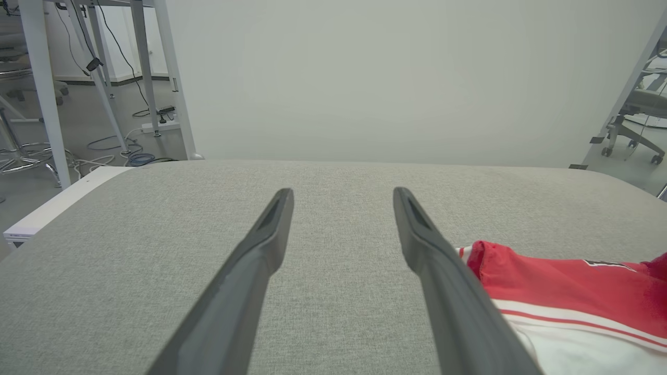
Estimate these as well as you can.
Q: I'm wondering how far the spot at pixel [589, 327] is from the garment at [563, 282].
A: 43 mm
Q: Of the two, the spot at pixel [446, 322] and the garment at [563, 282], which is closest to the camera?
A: The spot at pixel [446, 322]
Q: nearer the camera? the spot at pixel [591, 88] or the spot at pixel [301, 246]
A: The spot at pixel [301, 246]
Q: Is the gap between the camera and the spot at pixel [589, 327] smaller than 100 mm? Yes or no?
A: No
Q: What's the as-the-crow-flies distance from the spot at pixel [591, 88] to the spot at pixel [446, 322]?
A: 932 mm
